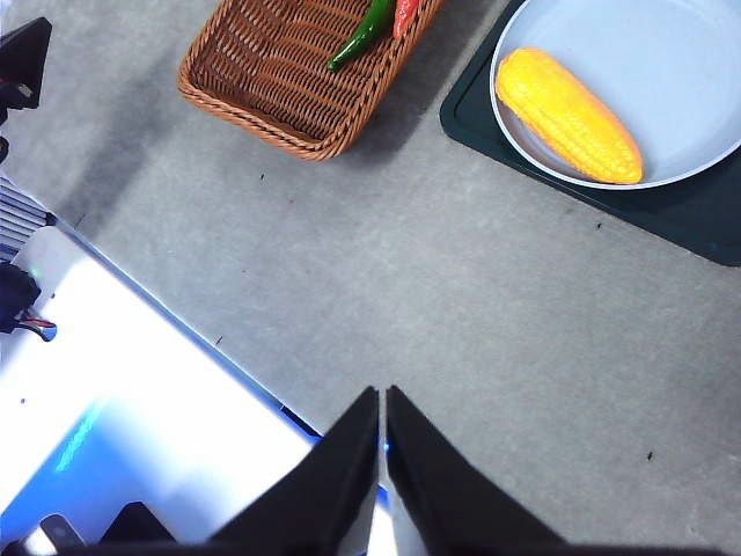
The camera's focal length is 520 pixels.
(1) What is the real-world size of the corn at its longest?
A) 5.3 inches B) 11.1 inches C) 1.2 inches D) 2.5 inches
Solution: A) 5.3 inches
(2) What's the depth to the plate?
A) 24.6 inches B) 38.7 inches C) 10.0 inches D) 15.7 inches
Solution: D) 15.7 inches
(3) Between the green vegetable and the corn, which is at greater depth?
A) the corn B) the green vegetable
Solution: B) the green vegetable
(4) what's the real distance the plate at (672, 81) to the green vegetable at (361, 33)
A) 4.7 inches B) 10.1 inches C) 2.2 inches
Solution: B) 10.1 inches
